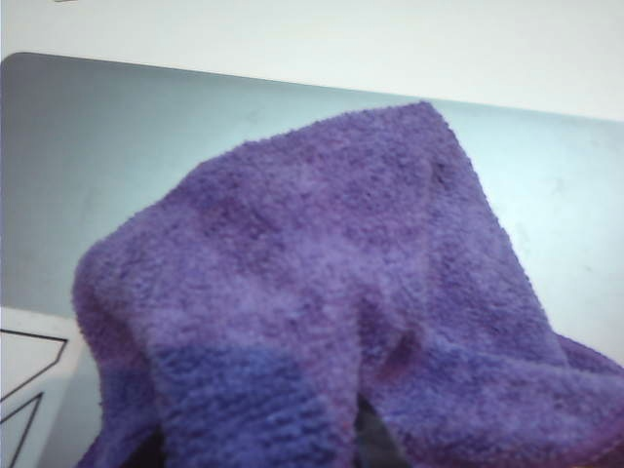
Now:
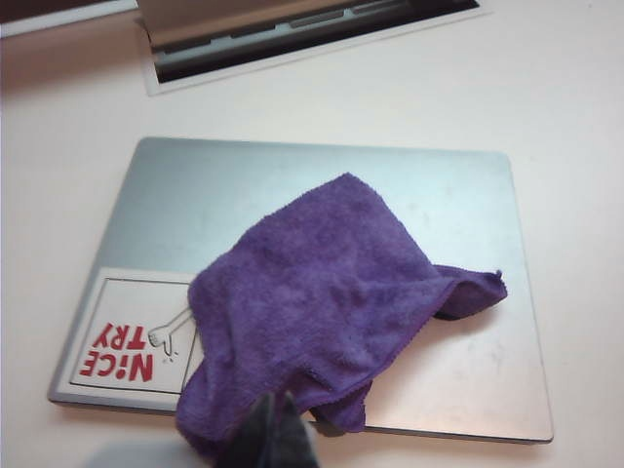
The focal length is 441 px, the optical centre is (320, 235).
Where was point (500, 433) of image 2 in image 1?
out of view
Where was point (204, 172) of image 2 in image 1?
[117, 113]
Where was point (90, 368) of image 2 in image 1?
out of view
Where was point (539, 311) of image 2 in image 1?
out of view
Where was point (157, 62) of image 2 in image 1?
out of view
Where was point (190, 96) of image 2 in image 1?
[125, 5]
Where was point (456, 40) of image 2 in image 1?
out of view
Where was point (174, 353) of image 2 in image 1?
out of view
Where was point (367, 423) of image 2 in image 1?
out of view
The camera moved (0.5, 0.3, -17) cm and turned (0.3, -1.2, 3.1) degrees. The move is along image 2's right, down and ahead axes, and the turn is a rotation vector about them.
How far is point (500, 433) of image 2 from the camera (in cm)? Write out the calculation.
In image 1: out of view, so can't triangulate
Depth by eye ≈ 27.4 cm
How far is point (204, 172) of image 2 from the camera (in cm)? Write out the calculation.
In image 1: (117, 113)
Lens distortion: small
With the camera's turn undone = (117, 113) rotated by (-0.3, 1.2, -3.1) degrees = (122, 127)
Shift in x = 122 − 204 = -82 px
Pixels from centre = 122 − 320 = -198 px
Depth = (focal length × move right − pixels from centre × move ahead) ÷ shift = (441 × 0.5 − (-198) × (-17)) ÷ (-82) = (220.5 − 3366) ÷ (-82) = -3145.5 ÷ (-82) = 38.4 cm
